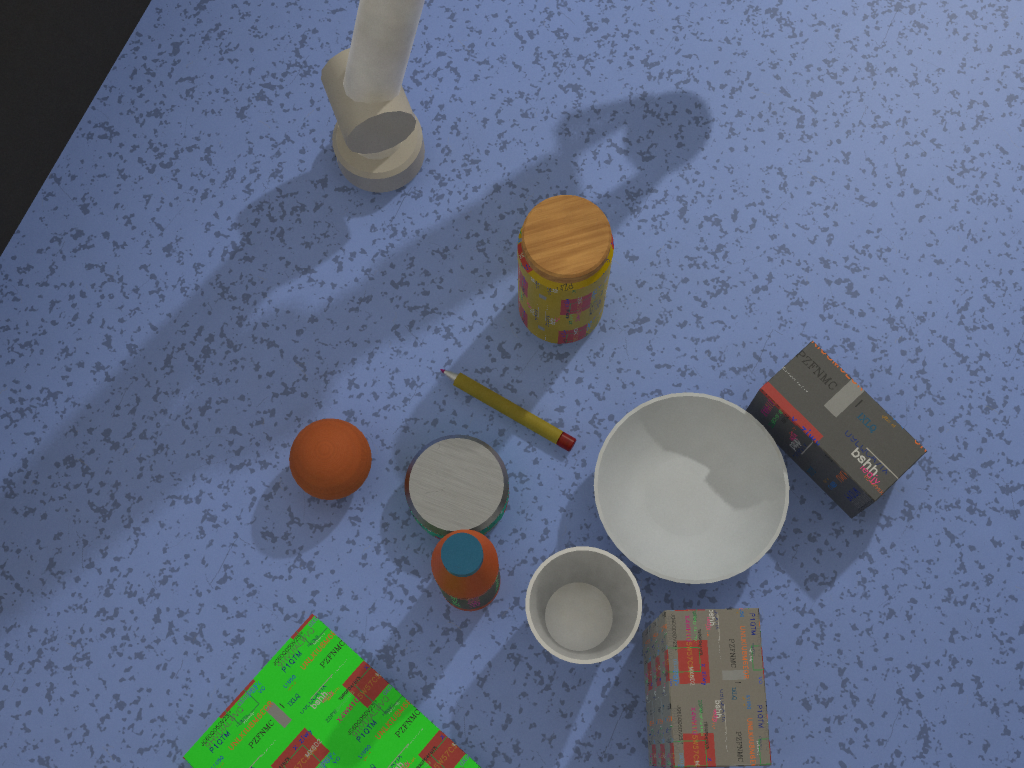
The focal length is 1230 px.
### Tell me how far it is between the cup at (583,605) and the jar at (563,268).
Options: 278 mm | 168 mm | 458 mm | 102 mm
278 mm

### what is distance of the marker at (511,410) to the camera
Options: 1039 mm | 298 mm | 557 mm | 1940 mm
1039 mm

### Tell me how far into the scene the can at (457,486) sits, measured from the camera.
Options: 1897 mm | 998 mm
998 mm

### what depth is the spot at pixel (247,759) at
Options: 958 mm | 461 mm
958 mm

